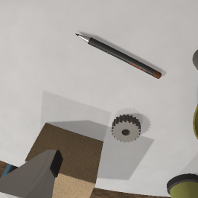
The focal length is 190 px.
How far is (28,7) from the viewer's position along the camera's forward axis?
24.6 cm

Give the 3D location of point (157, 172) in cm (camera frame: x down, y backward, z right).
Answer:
(17.1, -39.0, 12.9)

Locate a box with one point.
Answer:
(74, 165)

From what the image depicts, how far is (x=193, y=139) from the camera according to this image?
0.322 m

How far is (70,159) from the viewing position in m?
0.304

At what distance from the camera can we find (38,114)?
353 millimetres

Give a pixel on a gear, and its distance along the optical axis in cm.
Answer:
[126,124], 30.3 cm

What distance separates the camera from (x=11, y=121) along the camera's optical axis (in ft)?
1.242

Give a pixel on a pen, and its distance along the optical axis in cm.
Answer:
(121, 56), 25.2 cm

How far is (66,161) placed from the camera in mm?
300

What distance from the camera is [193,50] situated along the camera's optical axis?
0.772 feet

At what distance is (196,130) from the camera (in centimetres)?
27.0
